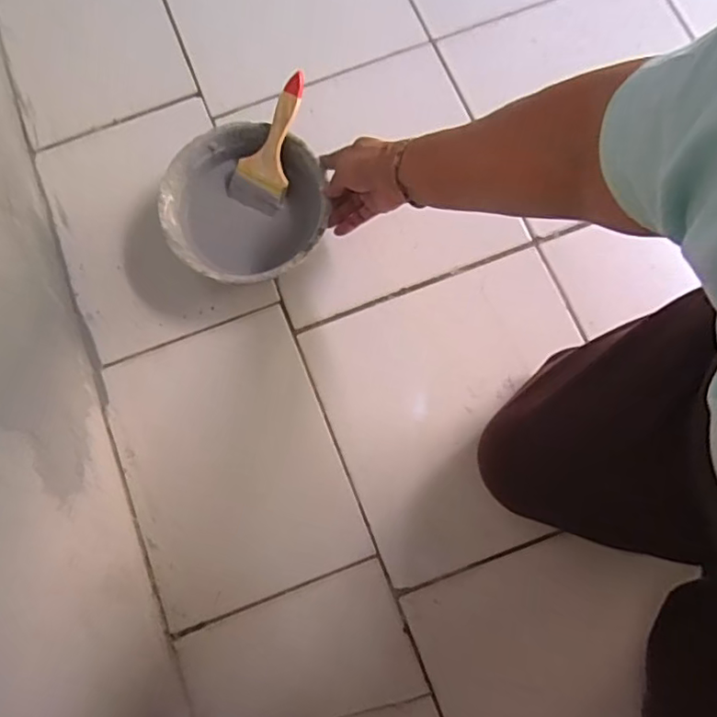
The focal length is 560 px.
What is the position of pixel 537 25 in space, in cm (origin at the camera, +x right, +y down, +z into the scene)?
(23.5, -44.3, 77.8)

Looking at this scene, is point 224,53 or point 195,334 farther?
point 224,53

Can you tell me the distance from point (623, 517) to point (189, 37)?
2.608 feet

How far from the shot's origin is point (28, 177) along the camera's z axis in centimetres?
67.3

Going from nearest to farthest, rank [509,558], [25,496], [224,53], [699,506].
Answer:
[25,496]
[699,506]
[509,558]
[224,53]

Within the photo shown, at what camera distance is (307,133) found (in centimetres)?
75.7

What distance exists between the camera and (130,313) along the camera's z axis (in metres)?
0.66

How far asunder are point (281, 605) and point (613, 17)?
852 mm

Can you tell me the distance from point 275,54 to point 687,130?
68.3cm

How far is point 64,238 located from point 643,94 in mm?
640

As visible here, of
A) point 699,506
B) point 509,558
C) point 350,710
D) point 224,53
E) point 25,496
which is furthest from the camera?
point 224,53

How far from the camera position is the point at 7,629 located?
0.34 m

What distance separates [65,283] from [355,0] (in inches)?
21.38

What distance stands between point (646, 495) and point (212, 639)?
1.461 feet

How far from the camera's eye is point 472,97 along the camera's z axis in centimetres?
77.4

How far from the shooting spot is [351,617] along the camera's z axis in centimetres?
59.0

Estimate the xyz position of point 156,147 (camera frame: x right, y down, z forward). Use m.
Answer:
(-0.264, -0.275, 0.714)

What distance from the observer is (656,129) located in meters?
0.29

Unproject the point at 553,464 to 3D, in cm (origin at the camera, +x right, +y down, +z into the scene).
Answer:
(17.3, 9.5, 51.1)

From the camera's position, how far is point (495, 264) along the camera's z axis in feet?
2.28

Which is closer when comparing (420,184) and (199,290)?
(420,184)

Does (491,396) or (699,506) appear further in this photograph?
(491,396)

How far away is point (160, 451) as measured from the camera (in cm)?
63.3
